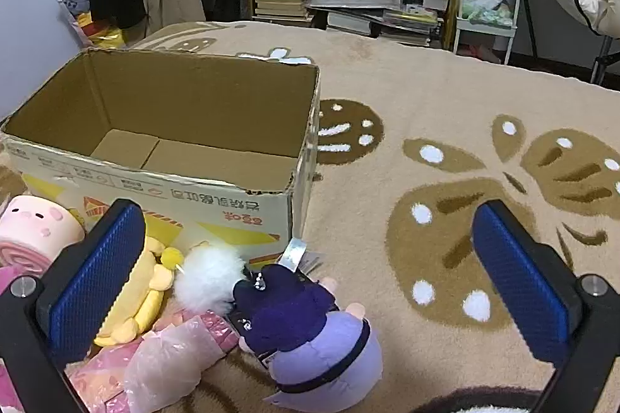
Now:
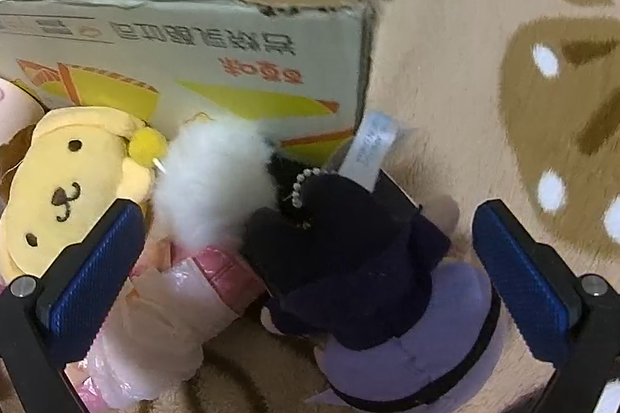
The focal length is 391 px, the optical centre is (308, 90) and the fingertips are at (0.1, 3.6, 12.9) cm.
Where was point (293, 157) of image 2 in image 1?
[256, 270]
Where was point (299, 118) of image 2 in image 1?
[259, 245]
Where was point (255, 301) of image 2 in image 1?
[234, 346]
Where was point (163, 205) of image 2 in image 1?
[180, 290]
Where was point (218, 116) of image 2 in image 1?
[215, 243]
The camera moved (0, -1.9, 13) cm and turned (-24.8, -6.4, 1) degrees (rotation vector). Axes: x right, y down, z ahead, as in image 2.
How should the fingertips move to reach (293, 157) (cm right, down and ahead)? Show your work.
In image 1: (256, 270)
Lens distortion: too large to triangulate
Estimated depth ≈ 16.5 cm
Right of the camera = (x - centre x) * depth / focal length = (293 - 308) * 16.5 / 391 = -0.6 cm
Down from the camera = (y - centre y) * depth / focal length = (157 - 90) * 16.5 / 391 = 2.8 cm
From the fingertips = (right, down, depth) - fingertips = (-0.6, 2.8, 16.5) - (0.1, 3.6, 12.9) = (-0.7, -0.8, 3.6) cm
Between the fingers? no
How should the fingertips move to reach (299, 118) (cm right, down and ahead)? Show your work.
In image 1: (259, 245)
Lens distortion: too large to triangulate
Estimated depth ≈ 13.5 cm
Right of the camera = (x - centre x) * depth / focal length = (299 - 308) * 13.5 / 391 = -0.3 cm
Down from the camera = (y - centre y) * depth / focal length = (118 - 90) * 13.5 / 391 = 1.0 cm
From the fingertips = (right, down, depth) - fingertips = (-0.3, 1.0, 13.5) - (0.1, 3.6, 12.9) = (-0.4, -2.6, 0.6) cm
Between the fingers? no
